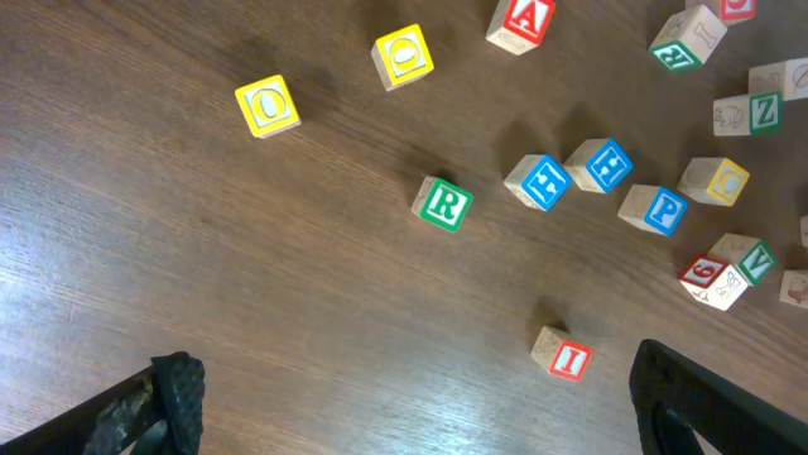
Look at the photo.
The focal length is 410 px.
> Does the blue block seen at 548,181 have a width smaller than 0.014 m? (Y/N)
N
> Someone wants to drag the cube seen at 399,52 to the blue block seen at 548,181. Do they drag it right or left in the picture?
right
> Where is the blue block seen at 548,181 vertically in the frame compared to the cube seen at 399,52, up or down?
down
